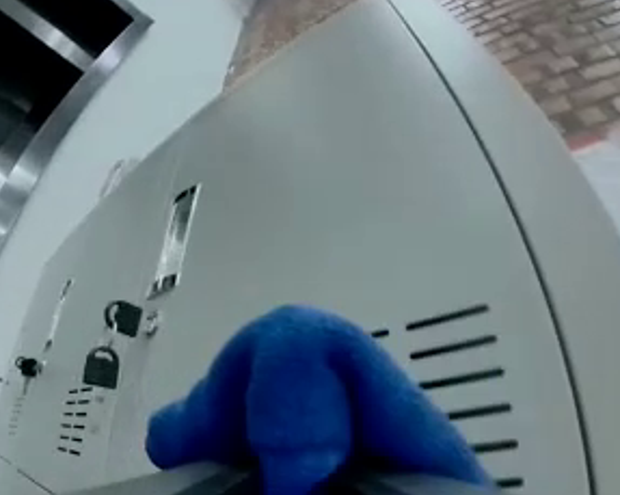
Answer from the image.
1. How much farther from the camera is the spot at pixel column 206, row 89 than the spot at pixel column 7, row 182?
~105.3 cm
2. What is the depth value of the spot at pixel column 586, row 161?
~48.0 cm
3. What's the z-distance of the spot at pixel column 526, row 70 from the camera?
~65.5 cm
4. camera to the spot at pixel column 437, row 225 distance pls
~12.3 cm
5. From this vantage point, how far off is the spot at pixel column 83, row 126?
~93.1 cm
